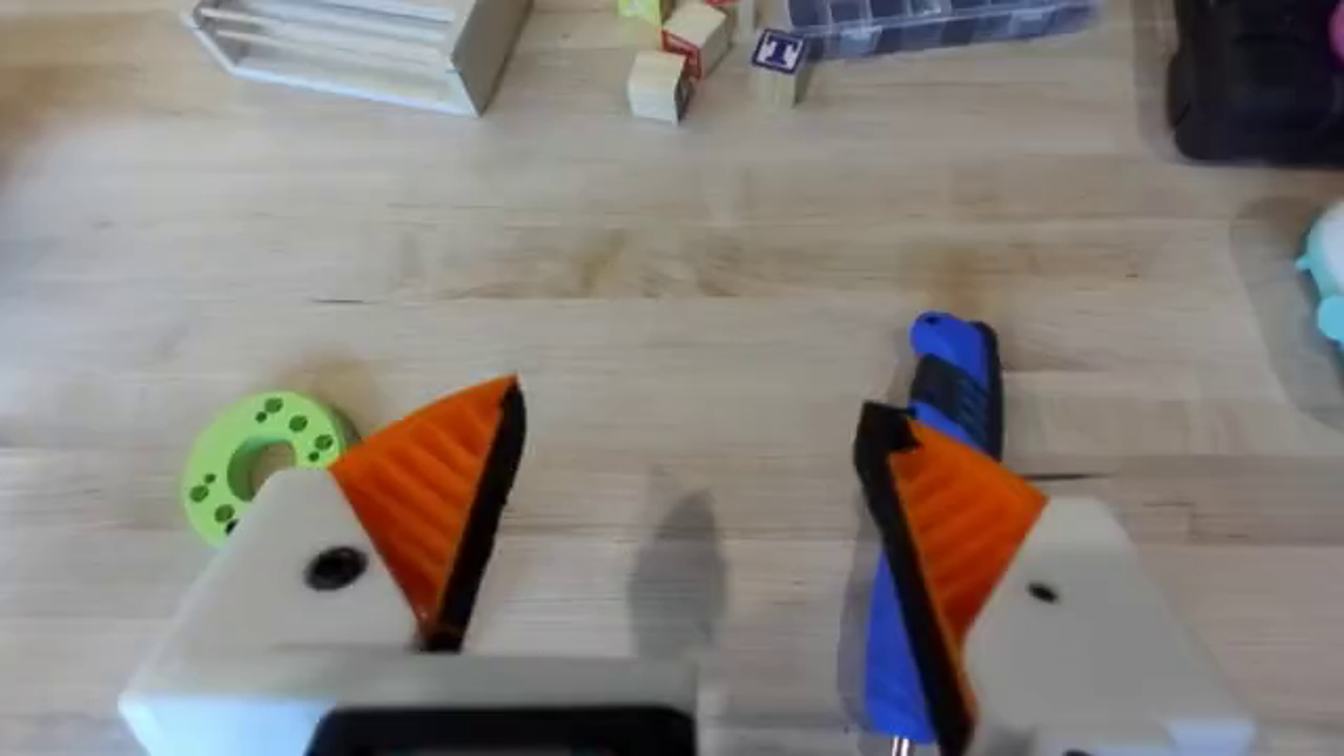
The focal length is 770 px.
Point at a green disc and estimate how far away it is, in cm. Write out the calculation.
Position in the image: (282, 418)
Opposite edges: (185, 505), (322, 404)
Apparent size = sqrt((322 - 185)^2 + (505 - 404)^2) = 170 px
True size: about 8.6 cm
Depth = focal length * true size / apparent size = 770 * 8.6 / 170 = 39.0 cm
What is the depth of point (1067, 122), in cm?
46.4
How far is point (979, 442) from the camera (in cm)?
36.8
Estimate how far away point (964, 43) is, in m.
0.487
